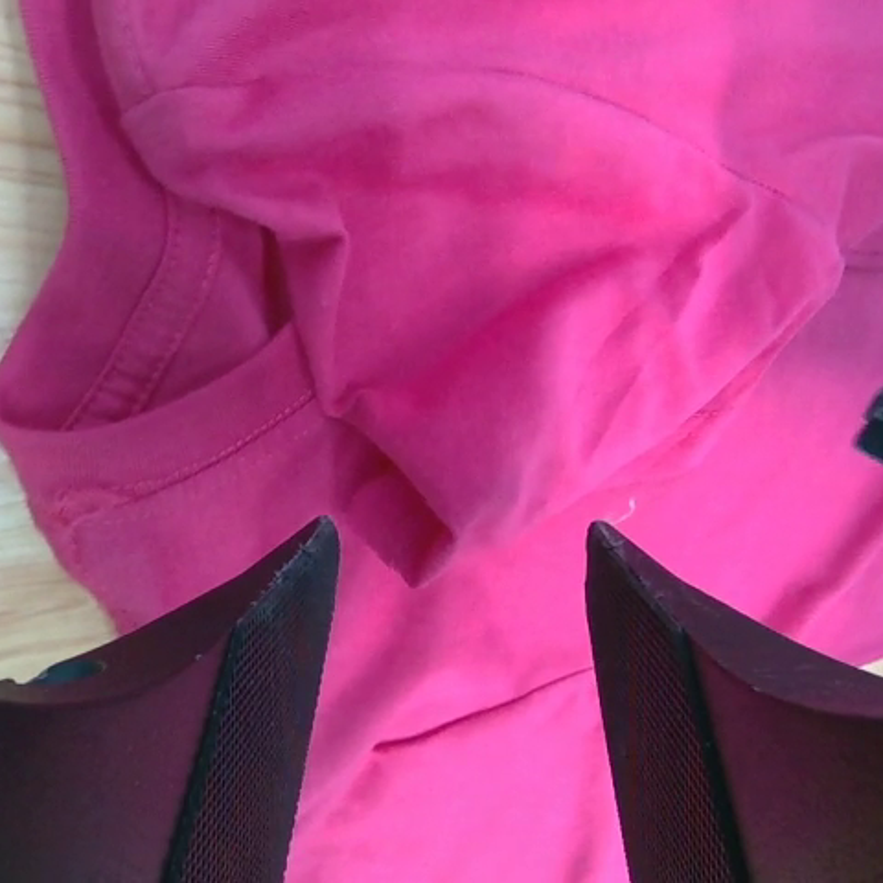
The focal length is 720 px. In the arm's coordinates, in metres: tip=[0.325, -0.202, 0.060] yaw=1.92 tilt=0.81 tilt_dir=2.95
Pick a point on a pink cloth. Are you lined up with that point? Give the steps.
Pink cloth: at (471, 280)
Spot straight below the gripper: (412, 516)
Error right in the picture ≈ 0.024 m
Error up in the picture ≈ 0.055 m
Picture right, in the arm's axes = (cos(yaw), sin(yaw)) = (cos(1.92), sin(1.92)) = (-0.342, 0.940)
Picture up, in the arm's axes = (-sin(yaw), cos(yaw)) = (-0.940, -0.342)
Move = error right × picture right + error up × picture up = 0.024 × (-0.342, 0.940) + 0.055 × (-0.940, -0.342) = (-0.060, 0.004) m
Goal = tip + move = (0.325, -0.202) + (-0.060, 0.004) = (0.265, -0.198) m
Distance to move = √((-0.060)² + 0.004²) = 0.060 m
Lined up (within 0.02 m)? 0.060 ≥ 0.02, so no
